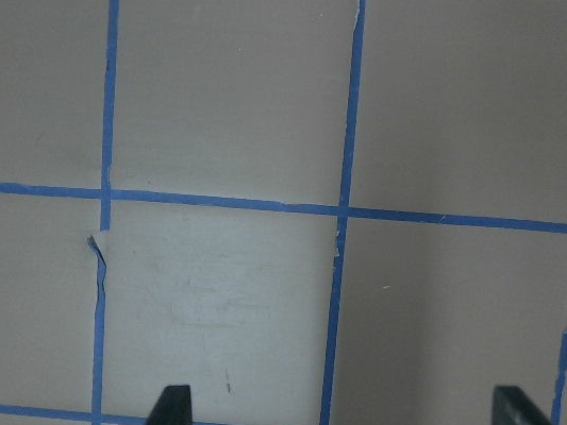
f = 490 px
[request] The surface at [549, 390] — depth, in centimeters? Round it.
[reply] 50 centimeters
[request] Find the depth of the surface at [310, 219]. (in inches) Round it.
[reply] 20 inches
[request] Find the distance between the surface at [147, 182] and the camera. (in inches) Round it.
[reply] 20 inches
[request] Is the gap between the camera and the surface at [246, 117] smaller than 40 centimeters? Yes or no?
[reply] no
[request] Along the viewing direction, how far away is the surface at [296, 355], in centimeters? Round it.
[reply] 51 centimeters
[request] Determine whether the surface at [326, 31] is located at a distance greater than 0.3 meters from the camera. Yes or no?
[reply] yes
